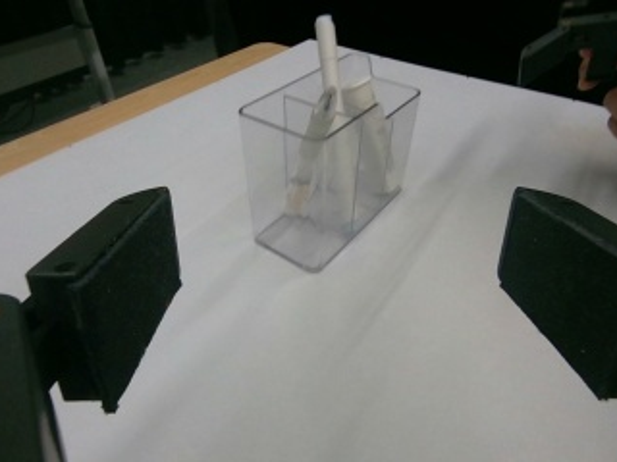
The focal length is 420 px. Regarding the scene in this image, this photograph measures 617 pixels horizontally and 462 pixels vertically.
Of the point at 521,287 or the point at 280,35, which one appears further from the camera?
the point at 280,35

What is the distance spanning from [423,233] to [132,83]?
2.27 meters

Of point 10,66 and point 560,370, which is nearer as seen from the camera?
point 560,370

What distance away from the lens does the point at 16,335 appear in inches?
2.30

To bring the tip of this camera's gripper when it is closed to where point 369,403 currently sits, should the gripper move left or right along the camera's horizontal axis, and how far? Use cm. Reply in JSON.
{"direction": "right", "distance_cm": 2.7}

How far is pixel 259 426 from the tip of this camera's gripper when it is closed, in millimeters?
148

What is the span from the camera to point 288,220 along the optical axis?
0.879 feet

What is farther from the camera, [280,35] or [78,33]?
[78,33]

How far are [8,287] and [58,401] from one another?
0.10 meters

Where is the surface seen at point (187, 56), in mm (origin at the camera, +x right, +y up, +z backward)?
(-716, 1039, -2489)

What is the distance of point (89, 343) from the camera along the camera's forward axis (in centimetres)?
6.9

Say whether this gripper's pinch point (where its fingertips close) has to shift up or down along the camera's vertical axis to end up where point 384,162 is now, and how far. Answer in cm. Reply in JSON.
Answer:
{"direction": "up", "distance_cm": 4.4}

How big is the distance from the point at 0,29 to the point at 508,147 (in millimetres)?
1816

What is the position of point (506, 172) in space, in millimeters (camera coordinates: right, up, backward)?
(180, 53, -378)

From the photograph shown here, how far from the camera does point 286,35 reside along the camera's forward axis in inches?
49.33

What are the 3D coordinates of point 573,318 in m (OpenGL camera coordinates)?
(0.053, -0.018, -0.082)

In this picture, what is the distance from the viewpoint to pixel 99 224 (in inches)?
3.22

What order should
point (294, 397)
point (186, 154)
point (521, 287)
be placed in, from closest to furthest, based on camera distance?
point (521, 287) → point (294, 397) → point (186, 154)

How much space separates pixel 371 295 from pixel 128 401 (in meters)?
0.15

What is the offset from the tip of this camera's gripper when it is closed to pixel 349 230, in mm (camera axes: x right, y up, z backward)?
(24, -4, -192)

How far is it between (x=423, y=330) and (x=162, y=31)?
2639 millimetres

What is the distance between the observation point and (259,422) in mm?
211

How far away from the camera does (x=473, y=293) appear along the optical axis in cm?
27.3

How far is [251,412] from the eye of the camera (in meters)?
0.21

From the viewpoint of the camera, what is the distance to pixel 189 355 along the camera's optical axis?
0.788 feet

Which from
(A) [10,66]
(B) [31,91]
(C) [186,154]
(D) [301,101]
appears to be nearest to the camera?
(D) [301,101]

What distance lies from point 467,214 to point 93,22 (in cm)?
235.3
